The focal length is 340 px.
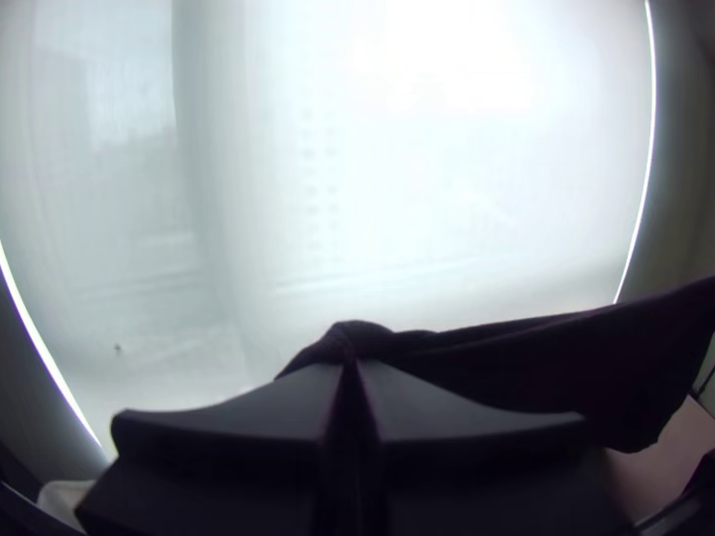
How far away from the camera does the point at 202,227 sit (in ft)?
1.839

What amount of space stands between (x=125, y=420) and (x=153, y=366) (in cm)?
75.7

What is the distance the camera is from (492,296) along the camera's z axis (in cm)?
81.9

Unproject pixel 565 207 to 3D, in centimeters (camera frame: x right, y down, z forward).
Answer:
(55.3, -16.1, 78.1)

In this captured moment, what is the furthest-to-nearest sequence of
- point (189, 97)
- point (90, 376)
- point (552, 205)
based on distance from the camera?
1. point (552, 205)
2. point (90, 376)
3. point (189, 97)

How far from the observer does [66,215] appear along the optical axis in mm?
463

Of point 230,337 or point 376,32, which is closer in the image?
point 376,32

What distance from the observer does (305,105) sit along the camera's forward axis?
20.84 inches

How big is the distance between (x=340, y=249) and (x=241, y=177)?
0.229 metres

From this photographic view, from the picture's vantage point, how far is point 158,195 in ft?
1.685

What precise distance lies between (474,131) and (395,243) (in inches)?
11.19

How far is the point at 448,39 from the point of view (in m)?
0.537

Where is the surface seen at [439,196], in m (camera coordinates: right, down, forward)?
(0.165, -0.145, 0.665)

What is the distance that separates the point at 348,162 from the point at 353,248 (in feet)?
0.547

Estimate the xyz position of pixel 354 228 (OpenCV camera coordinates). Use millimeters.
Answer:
(-6, -74, 645)

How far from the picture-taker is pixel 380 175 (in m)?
0.616

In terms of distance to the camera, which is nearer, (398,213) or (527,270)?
(398,213)

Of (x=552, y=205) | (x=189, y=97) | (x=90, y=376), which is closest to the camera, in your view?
(x=189, y=97)

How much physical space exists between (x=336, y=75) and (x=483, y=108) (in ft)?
1.004

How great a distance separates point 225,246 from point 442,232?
1.418 ft

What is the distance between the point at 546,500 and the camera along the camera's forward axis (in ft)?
0.108

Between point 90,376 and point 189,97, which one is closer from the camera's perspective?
point 189,97

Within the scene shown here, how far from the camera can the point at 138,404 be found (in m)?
0.665
